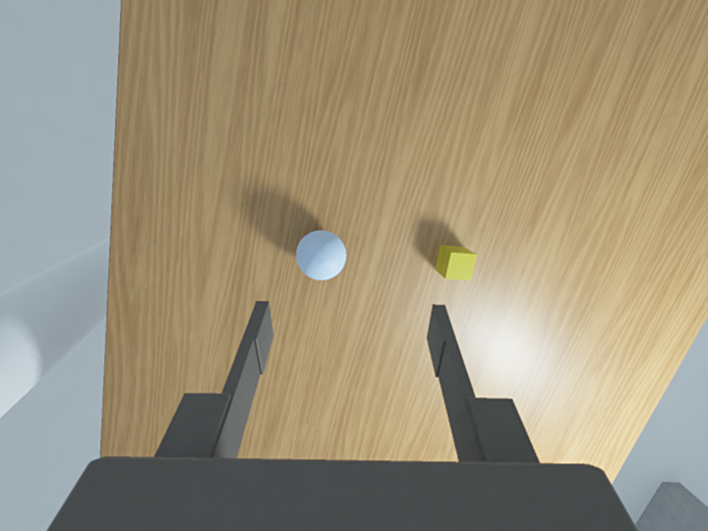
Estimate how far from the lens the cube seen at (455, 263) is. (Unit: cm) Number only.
30.5
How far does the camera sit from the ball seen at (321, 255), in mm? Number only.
267
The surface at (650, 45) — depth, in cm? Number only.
29.7
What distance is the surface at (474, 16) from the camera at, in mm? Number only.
267
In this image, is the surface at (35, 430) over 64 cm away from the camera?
yes
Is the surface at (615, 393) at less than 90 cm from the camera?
yes
